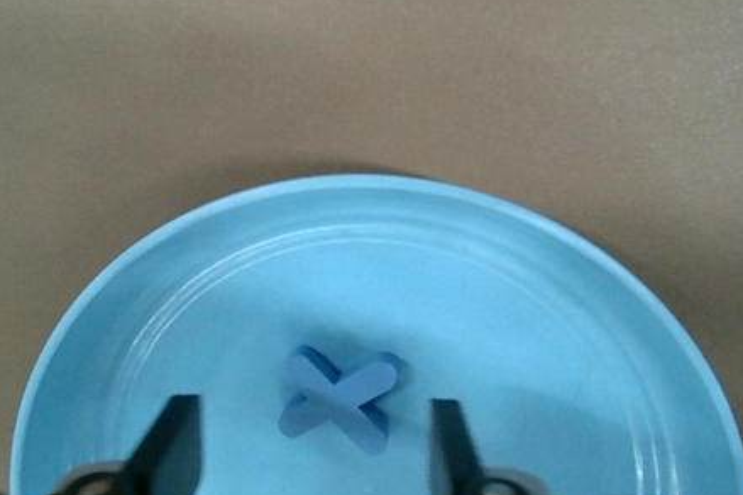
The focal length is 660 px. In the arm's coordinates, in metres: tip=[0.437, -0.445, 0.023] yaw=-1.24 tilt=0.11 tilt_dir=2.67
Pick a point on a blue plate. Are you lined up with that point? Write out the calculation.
Blue plate: at (584, 389)
Going straight down, the gripper lands at: (323, 413)
Error right in the image ≈ 0.072 m
Error up in the image ≈ 0.005 m
Image right, in the arm's axes = (cos(yaw), sin(yaw)) = (cos(-1.24), sin(-1.24)) = (0.325, -0.946)
Image up, in the arm's axes = (-sin(yaw), cos(yaw)) = (0.946, 0.325)
Move = error right × image right + error up × image up = 0.072 × (0.325, -0.946) + 0.005 × (0.946, 0.325) = (0.028, -0.066) m
New position = tip + move = (0.437, -0.445) + (0.028, -0.066) = (0.465, -0.511) m
Length of the move = √(0.028² + (-0.066)²) = 0.072 m
Lined up (within 0.02 m)? 0.072 ≥ 0.02, so no
